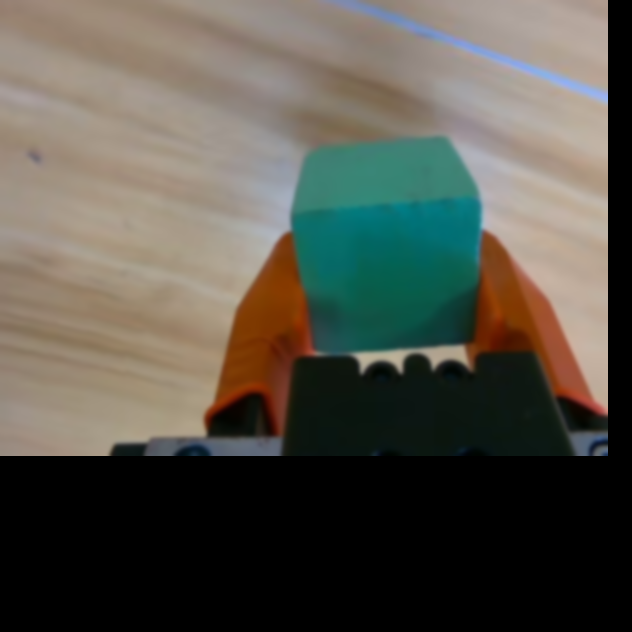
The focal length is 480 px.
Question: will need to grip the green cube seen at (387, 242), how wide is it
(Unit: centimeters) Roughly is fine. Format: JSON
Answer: {"estimate_cm": 4}

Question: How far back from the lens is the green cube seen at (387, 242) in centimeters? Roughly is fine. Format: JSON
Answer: {"estimate_cm": 10}

